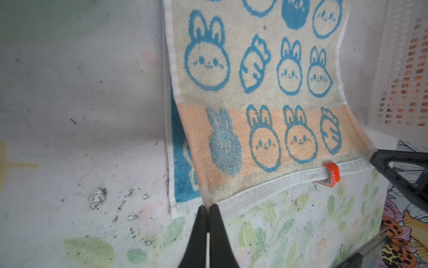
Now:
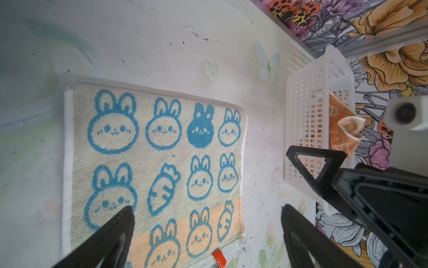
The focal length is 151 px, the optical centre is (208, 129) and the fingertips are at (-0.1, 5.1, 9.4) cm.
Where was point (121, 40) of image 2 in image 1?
out of view
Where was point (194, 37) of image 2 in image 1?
out of view
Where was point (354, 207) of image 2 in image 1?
out of view
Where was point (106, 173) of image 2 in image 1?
[202, 22]
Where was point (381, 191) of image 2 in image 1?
out of view
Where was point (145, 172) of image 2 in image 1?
[237, 37]
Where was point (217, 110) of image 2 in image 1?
out of view
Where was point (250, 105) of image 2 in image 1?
out of view
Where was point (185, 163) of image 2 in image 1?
[276, 43]
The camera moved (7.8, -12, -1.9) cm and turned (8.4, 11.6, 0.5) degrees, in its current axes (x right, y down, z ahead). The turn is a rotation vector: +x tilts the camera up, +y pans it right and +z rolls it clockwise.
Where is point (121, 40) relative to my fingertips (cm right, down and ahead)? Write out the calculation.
In image 1: out of view, so can't triangulate
Estimated depth ≈ 17.9 cm
Right of the camera ≈ -10.4 cm
Down from the camera ≈ -9.8 cm
Offset = (right, down, depth) − fingertips = (-10.4, -9.8, 17.9) − (-0.1, 5.1, 9.4) = (-10.3, -14.9, 8.5) cm
Would the fingertips close on that exact spot? no
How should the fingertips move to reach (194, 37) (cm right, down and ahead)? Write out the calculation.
In image 1: out of view, so can't triangulate
Estimated depth ≈ 24.1 cm
Right of the camera ≈ -2.2 cm
Down from the camera ≈ -13.6 cm
Offset = (right, down, depth) − fingertips = (-2.2, -13.6, 24.1) − (-0.1, 5.1, 9.4) = (-2.1, -18.7, 14.7) cm
Would the fingertips close on that exact spot? no
